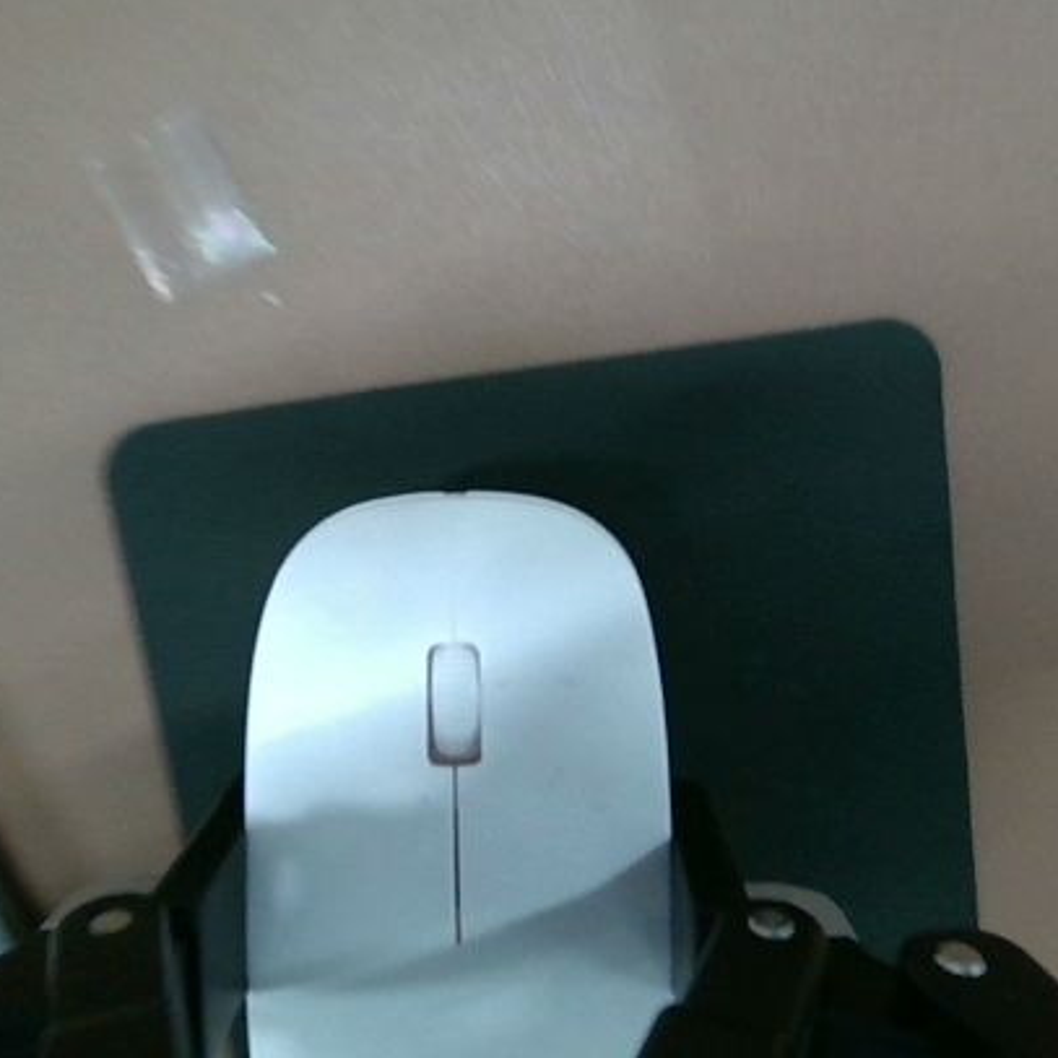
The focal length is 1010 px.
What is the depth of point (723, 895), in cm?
12.0
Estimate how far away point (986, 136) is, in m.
0.181
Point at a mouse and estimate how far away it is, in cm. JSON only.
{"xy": [461, 812], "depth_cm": 14.3}
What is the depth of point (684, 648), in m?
0.197
